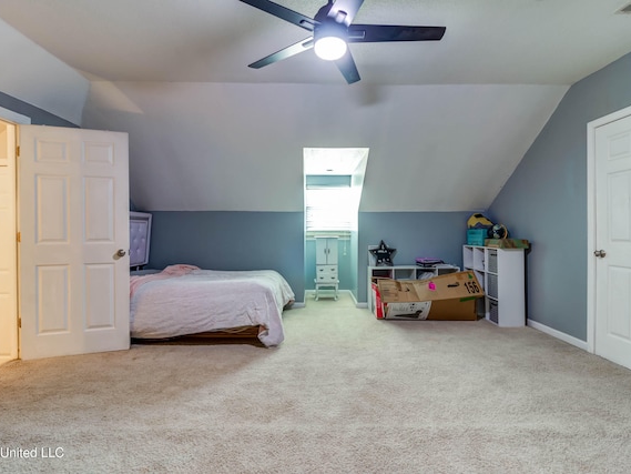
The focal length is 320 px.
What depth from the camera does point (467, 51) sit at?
103 inches

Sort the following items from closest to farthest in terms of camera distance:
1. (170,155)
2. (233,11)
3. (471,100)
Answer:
(233,11) → (471,100) → (170,155)

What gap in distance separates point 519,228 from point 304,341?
10.0 ft

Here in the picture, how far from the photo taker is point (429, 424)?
70.0 inches

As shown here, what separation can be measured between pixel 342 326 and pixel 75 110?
3.81 metres

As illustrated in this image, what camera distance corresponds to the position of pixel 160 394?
2178 millimetres

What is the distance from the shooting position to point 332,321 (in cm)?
398

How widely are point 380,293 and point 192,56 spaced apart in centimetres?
317

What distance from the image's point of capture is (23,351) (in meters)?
2.83

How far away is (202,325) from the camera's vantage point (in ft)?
10.3

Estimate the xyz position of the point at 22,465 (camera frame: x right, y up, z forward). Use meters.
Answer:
(-1.40, -1.09, 1.54)

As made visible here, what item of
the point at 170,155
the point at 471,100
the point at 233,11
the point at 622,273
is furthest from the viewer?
the point at 170,155

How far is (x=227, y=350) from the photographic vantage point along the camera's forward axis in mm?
3040

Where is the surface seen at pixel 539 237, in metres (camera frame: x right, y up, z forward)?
(2.59, 0.00, 3.58)

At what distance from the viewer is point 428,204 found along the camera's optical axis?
4.73m

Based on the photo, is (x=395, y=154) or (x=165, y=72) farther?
(x=395, y=154)

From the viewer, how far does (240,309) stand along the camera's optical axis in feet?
10.2

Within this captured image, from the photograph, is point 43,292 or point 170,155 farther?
point 170,155

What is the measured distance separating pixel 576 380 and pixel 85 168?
443cm

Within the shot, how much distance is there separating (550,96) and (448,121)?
3.35 feet

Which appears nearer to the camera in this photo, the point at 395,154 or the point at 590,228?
the point at 590,228

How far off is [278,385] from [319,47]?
226cm

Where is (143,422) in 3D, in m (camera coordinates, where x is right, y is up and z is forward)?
(-0.99, -1.07, 1.85)
